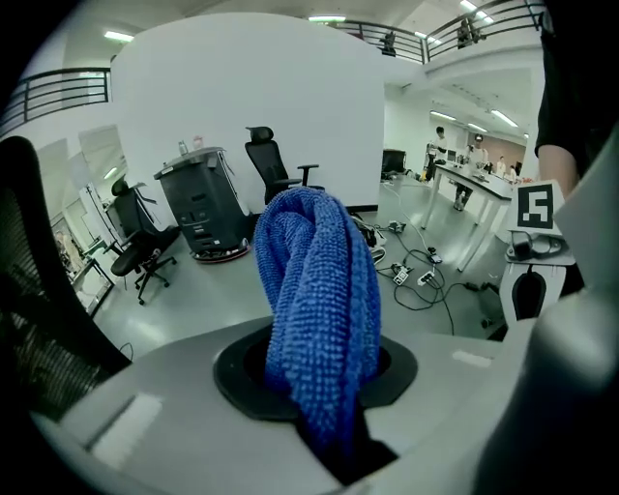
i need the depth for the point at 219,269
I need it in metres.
The distance between the lens and the point at 219,269 is 1.275 m.
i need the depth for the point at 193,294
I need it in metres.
The distance between the lens and the point at 193,294 is 1.051 m.
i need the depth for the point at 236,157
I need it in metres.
The distance between the lens and the point at 236,157 is 1.383 m.
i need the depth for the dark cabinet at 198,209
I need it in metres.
The distance between the lens and the dark cabinet at 198,209 is 1.057 m.
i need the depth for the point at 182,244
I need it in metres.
The distance between the lens and the point at 182,244 is 1.687 m.
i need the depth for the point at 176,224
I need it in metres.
The distance between the lens and the point at 176,224 is 1.871 m.
